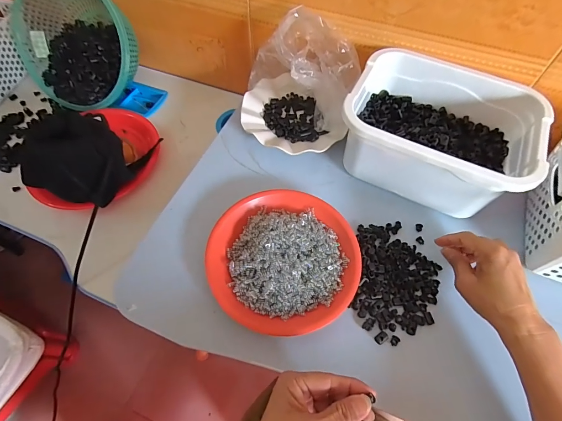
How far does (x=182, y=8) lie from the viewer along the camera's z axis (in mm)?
575

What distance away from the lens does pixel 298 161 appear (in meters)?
0.525

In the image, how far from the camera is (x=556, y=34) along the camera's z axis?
0.408m

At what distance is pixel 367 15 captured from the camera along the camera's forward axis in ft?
1.553

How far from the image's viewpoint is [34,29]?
24.53 inches

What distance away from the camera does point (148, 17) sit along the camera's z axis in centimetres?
61.5

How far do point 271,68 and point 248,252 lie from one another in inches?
12.75

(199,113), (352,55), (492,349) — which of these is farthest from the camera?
(199,113)

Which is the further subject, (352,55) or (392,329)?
(352,55)

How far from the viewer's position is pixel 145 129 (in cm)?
61.4

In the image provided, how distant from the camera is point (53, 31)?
643 millimetres

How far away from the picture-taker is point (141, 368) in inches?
37.27

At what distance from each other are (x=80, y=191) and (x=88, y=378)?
698 mm

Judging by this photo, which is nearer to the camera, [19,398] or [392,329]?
[392,329]

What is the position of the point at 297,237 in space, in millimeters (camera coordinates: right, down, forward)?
(22, 35, 420)

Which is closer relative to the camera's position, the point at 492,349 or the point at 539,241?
the point at 492,349

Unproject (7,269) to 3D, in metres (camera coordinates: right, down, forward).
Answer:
(-0.903, 0.195, 1.055)

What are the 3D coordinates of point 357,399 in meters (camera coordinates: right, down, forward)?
(0.069, 0.171, 0.291)

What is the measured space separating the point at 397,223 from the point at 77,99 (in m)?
0.641

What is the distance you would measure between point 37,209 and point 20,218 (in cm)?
2.7

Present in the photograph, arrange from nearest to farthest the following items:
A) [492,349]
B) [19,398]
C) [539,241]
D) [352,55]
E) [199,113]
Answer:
[492,349], [539,241], [352,55], [199,113], [19,398]

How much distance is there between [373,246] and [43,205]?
20.86 inches

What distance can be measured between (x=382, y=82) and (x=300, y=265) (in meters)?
0.328
